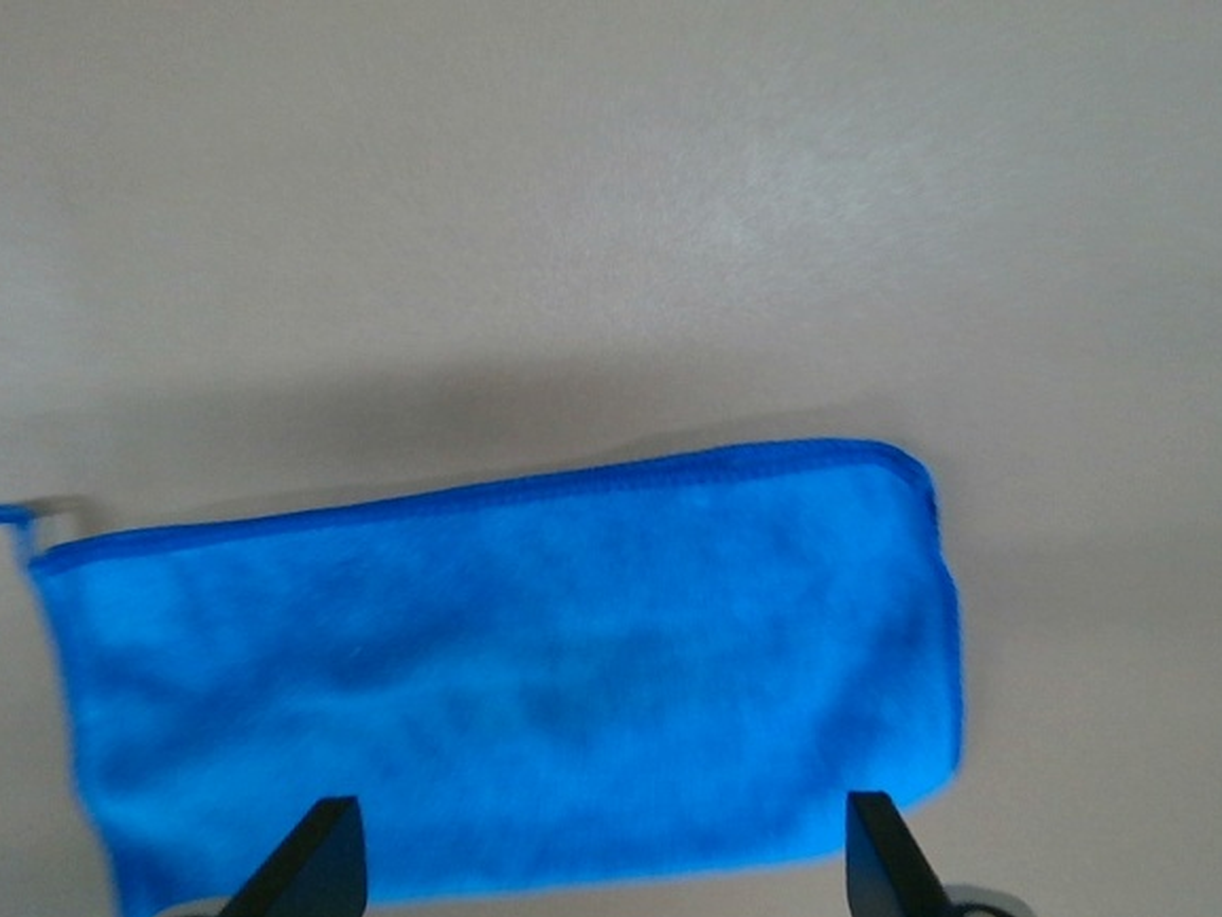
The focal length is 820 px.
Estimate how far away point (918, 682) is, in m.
0.28
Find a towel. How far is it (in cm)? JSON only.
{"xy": [505, 697], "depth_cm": 28.0}
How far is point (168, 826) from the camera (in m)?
0.28
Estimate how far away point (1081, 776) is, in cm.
29.6
